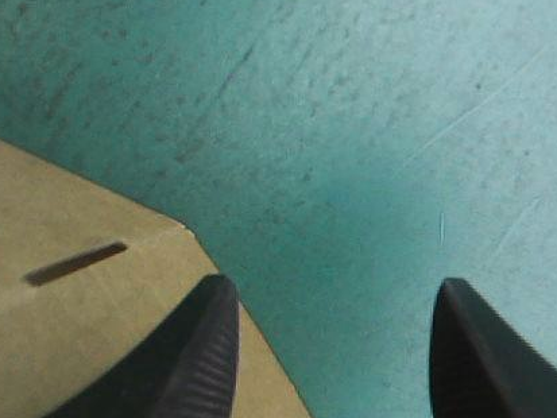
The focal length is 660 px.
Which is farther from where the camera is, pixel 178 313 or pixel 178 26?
pixel 178 26

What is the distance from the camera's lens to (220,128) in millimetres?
256

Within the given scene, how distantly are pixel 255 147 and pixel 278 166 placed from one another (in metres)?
0.011

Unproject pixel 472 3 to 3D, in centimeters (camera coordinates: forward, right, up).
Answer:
(24.0, 7.3, 7.7)

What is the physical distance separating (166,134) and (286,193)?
0.169 ft

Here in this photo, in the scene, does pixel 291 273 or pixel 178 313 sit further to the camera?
pixel 291 273

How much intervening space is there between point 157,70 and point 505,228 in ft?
0.478

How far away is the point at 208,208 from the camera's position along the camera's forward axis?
260mm

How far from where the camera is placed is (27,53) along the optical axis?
0.262m

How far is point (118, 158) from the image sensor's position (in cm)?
26.2

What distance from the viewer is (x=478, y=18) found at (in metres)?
0.241

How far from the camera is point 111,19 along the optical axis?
257 millimetres

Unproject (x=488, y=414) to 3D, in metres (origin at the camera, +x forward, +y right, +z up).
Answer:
(0.087, 0.027, -0.026)

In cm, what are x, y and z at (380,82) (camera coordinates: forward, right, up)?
(24.8, 3.9, 4.8)

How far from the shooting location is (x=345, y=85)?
0.249m

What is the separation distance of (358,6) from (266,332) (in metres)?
0.129

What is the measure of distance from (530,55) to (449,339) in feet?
0.557

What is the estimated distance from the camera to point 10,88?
264 millimetres

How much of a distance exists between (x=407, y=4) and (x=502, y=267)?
0.106 m

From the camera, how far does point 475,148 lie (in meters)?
0.246
